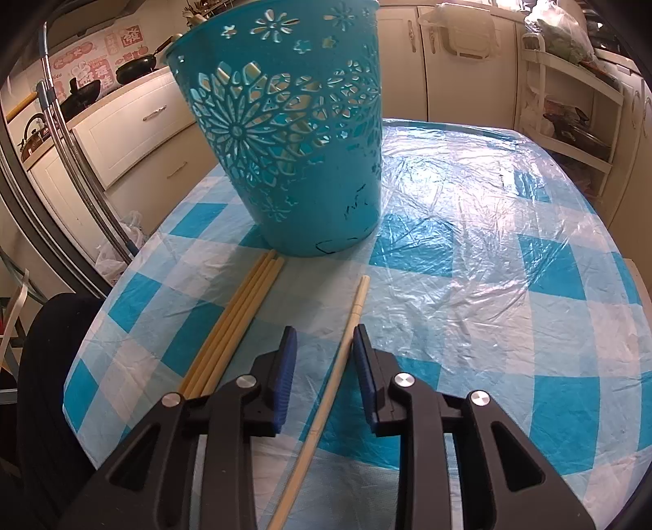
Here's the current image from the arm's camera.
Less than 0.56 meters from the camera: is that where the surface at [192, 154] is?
nope
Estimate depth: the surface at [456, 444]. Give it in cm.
6
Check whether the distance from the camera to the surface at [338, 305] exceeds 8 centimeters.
yep
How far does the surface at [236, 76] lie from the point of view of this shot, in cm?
8
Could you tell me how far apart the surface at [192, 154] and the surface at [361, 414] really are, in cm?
140
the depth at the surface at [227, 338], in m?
0.14
